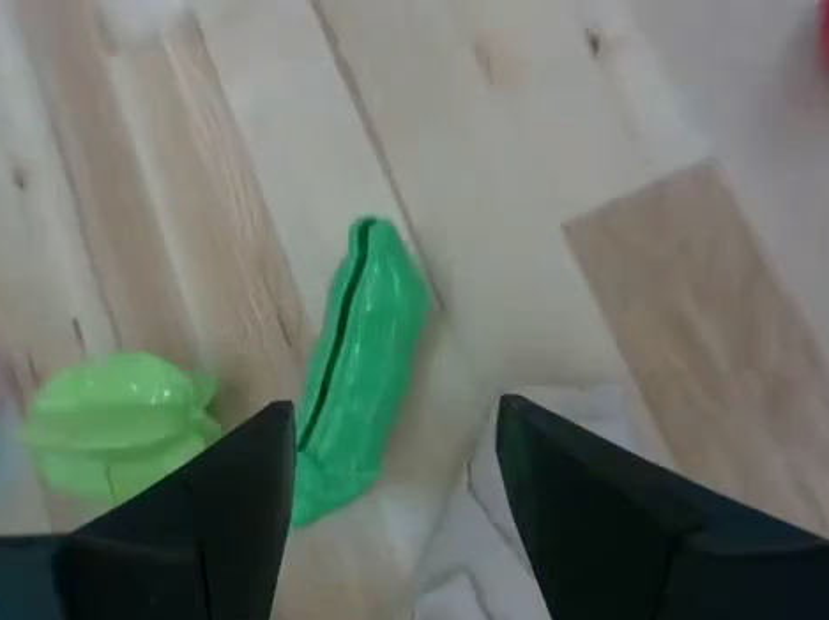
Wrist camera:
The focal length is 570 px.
Q: Reading the objects left to right like words in a sentence, does the light green pepper at (114, 424) come before or after the dark green pod?
A: before
Q: Suppose the picture is mirrored left-to-right. Is the dark green pod then to the left or right of the light green pepper at (114, 424)?
A: left
